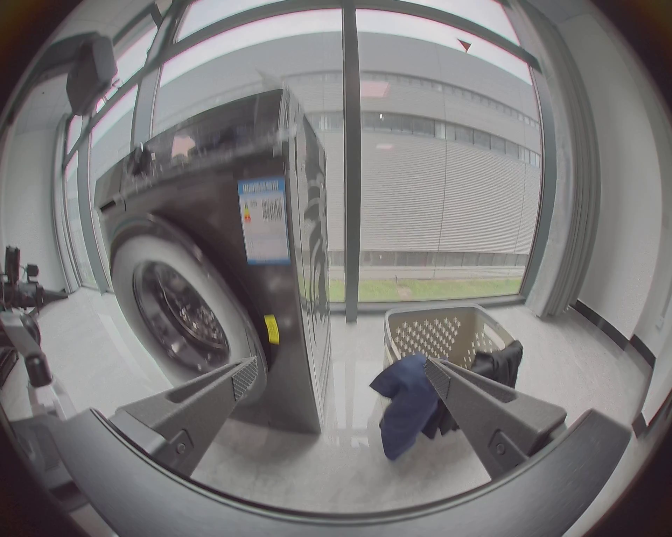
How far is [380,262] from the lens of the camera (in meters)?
1.081

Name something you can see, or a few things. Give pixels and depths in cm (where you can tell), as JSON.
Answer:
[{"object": "blue garment", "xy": [405, 406], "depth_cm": 32.0}, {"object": "black garment", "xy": [499, 363]}, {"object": "cream perforated laundry basket", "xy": [434, 329], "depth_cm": 58.5}]

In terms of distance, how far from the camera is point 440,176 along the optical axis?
883 mm

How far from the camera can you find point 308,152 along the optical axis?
0.281 m

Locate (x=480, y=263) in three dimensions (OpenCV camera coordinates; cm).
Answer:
(100.1, -3.1, 106.6)

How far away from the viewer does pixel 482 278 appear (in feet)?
3.624

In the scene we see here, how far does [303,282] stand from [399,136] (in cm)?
98.3

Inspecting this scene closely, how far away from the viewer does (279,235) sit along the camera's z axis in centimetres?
23.2

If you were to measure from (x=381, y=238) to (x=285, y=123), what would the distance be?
2.983 feet

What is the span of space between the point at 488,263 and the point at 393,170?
36.43 inches

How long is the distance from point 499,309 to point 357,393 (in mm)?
1236

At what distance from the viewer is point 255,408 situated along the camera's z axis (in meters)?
0.412

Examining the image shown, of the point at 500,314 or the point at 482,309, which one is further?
the point at 500,314

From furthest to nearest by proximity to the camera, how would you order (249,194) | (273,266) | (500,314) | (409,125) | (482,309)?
(500,314) > (409,125) > (482,309) > (273,266) > (249,194)

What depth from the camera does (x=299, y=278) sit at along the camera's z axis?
0.868ft

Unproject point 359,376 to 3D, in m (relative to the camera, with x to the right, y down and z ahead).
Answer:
(0.098, 0.459, 0.705)

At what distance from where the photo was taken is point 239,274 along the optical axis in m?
0.256

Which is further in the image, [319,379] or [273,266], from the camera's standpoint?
[319,379]
